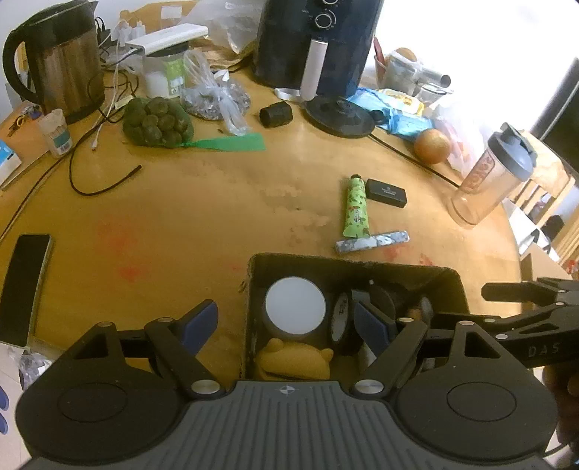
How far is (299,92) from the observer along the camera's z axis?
20.39 inches

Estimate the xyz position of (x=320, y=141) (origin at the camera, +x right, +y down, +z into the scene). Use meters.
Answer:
(0.052, -0.158, 0.448)

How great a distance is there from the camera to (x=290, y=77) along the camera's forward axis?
0.502 metres

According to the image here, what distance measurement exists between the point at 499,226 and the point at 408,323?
1.690ft

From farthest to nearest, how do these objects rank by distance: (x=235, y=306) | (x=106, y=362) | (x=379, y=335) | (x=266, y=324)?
(x=235, y=306), (x=266, y=324), (x=379, y=335), (x=106, y=362)

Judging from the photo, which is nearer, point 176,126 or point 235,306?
point 235,306

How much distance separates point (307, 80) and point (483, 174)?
13.38 inches

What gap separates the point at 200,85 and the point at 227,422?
20.27 inches

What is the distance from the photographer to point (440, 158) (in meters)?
0.455

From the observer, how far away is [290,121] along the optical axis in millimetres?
466

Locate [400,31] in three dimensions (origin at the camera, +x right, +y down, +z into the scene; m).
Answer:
(0.322, -0.590, 0.592)

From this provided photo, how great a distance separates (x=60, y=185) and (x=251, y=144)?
30.9cm

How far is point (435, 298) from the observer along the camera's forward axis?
276 mm

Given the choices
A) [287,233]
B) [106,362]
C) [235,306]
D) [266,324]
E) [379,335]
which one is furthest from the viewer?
[287,233]

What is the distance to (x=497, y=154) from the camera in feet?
0.973

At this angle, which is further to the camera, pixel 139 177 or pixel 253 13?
pixel 253 13

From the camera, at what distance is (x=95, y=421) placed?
0.038m

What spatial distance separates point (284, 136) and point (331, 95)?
7.36 inches

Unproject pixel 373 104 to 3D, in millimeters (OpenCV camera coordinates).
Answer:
(181, -283, 534)

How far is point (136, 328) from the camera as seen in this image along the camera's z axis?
0.234m

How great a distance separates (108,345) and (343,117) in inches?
19.89

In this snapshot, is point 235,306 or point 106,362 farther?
point 235,306

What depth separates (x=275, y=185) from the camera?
14.63 inches
